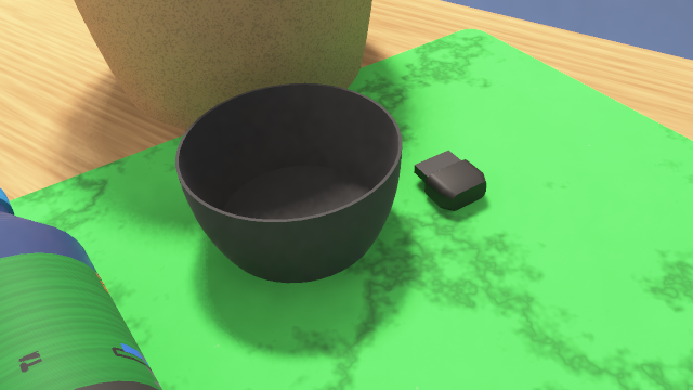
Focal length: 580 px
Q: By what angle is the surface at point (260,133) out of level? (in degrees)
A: 79
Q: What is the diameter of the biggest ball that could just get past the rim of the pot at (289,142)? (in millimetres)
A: 102
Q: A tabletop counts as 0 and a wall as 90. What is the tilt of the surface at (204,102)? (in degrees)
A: 80
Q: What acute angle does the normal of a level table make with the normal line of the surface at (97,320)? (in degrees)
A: 51
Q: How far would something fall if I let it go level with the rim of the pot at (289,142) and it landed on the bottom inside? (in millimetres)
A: 48
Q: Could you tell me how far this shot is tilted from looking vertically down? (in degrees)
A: 48
